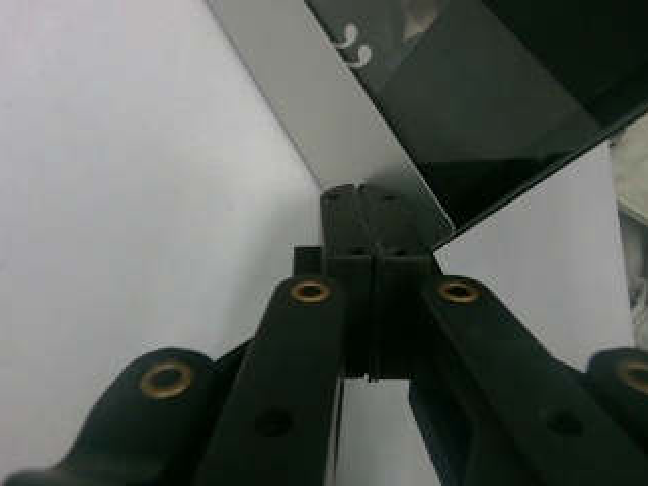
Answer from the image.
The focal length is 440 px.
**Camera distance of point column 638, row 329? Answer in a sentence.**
I'd say 0.167 m.

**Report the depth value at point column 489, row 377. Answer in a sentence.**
Point column 489, row 377 sits about 0.055 m away.

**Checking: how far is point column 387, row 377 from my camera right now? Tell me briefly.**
Roughly 0.085 m.

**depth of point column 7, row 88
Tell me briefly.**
About 0.109 m from the camera.

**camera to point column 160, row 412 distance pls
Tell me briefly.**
Around 0.053 m.

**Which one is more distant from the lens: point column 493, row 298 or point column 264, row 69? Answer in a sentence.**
Point column 264, row 69 is further away.

